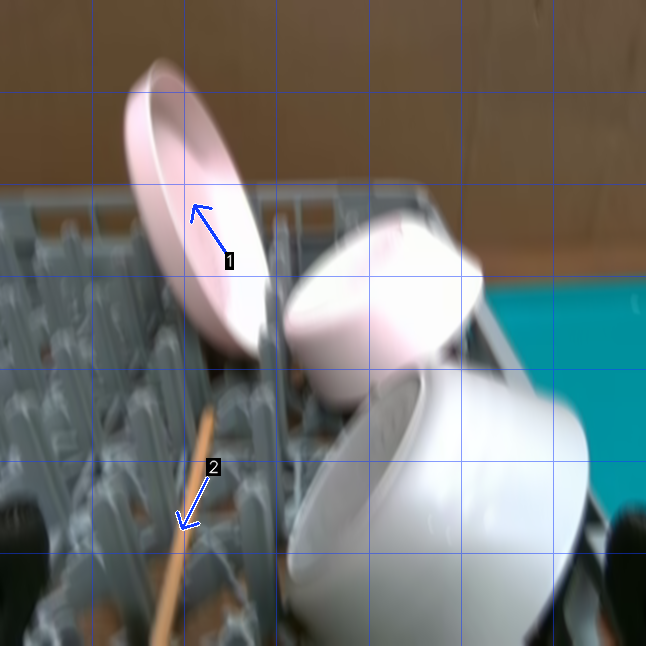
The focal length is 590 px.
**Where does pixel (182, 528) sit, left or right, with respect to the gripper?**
left

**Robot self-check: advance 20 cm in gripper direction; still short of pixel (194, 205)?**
yes

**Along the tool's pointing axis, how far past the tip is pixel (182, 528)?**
12.7 cm

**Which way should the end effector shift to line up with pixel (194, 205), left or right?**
left

